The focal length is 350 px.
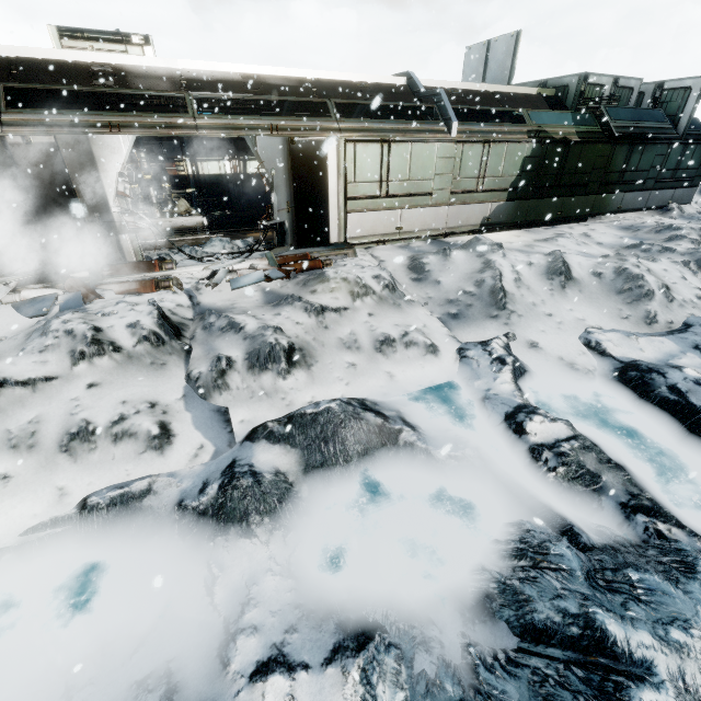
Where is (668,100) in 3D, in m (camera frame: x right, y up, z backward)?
(13.69, 10.77, -15.08)

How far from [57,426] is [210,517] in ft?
8.28

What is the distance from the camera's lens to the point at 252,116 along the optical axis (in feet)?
28.6

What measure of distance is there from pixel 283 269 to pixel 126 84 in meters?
6.08

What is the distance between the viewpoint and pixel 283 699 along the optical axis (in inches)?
104

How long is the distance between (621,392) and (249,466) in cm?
633

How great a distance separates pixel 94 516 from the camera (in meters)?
4.04

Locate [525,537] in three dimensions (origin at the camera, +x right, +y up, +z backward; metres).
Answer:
(1.87, -2.00, -3.76)

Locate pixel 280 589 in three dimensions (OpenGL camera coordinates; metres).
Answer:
(-0.69, -2.36, -3.46)

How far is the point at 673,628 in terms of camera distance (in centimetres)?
275

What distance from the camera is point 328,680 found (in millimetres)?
2750

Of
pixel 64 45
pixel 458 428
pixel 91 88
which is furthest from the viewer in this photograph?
pixel 64 45

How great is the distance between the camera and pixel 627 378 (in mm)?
6273

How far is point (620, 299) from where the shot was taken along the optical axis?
8.61 m

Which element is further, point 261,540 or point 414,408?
point 414,408

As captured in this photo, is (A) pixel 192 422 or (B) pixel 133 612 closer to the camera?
(B) pixel 133 612

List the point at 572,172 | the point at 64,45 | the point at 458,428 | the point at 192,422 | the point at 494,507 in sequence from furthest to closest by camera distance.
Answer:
the point at 572,172, the point at 64,45, the point at 458,428, the point at 192,422, the point at 494,507

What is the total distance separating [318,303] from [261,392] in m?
2.09

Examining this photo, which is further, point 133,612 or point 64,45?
point 64,45

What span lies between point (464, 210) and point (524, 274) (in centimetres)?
387

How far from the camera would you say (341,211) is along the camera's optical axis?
1019 centimetres

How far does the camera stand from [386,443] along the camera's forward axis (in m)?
4.96

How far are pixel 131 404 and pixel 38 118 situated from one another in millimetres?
6717
